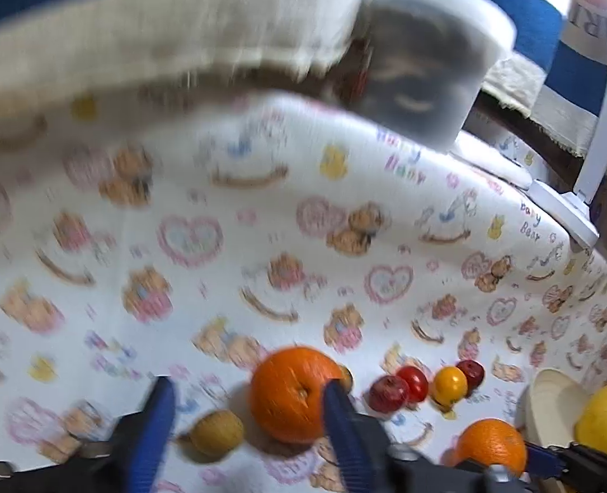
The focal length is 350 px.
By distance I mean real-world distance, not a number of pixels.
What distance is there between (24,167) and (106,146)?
54 mm

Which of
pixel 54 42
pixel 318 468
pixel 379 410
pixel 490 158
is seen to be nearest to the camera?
pixel 54 42

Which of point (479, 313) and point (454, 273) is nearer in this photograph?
point (454, 273)

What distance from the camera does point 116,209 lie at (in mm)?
168

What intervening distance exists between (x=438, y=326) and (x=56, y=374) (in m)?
0.270

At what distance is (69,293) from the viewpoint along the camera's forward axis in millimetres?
173

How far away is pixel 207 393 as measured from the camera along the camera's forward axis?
167mm

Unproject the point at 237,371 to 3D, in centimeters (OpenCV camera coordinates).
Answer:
(-3.7, 7.3, 18.8)

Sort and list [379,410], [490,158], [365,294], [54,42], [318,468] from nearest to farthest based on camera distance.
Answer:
[54,42]
[318,468]
[379,410]
[365,294]
[490,158]

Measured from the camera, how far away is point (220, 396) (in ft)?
0.553

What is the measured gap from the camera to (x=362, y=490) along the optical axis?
69mm

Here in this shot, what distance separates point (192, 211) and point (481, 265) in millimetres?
208

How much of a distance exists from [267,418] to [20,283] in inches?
6.80

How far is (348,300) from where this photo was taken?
230 millimetres

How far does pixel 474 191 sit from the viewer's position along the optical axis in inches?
8.09

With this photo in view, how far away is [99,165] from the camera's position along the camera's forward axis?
154 millimetres

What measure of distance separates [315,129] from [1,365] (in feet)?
0.694

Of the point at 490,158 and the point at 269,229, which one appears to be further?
the point at 490,158

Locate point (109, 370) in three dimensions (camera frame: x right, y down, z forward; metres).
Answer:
(-0.103, 0.065, 0.154)

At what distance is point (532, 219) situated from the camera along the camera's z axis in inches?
8.98

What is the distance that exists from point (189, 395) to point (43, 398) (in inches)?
3.12

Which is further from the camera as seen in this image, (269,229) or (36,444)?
(269,229)

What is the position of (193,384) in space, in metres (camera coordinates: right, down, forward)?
(-0.059, 0.074, 0.168)
